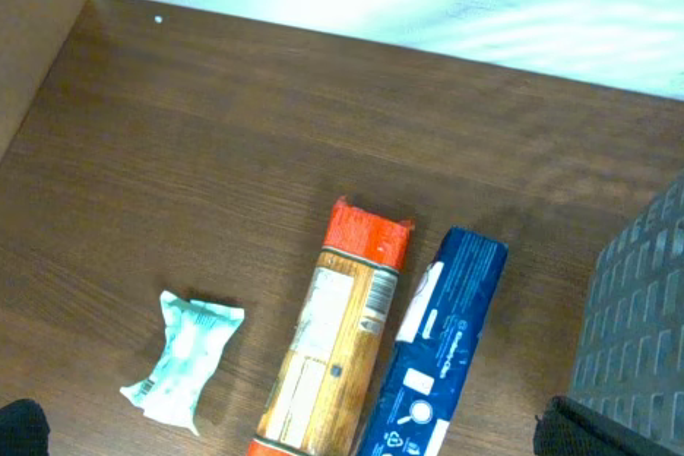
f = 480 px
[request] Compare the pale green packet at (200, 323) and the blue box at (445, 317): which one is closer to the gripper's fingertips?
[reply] the blue box
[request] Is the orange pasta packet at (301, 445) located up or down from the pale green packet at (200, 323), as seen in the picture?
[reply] down
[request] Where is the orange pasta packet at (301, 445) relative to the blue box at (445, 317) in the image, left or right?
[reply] left
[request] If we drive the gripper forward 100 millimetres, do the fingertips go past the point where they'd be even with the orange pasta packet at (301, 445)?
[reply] no
